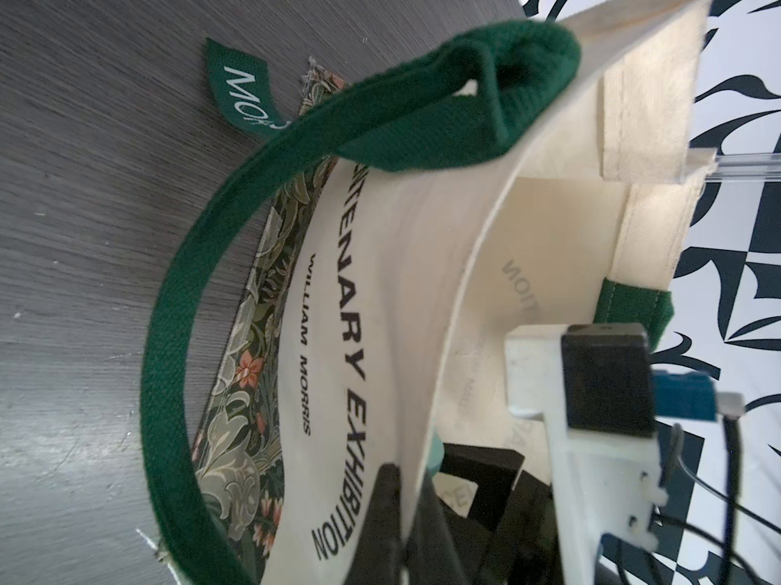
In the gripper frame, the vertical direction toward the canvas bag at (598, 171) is up.
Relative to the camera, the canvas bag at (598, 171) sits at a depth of 16.4 centimeters.
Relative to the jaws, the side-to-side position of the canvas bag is 10.0 centimeters to the right.
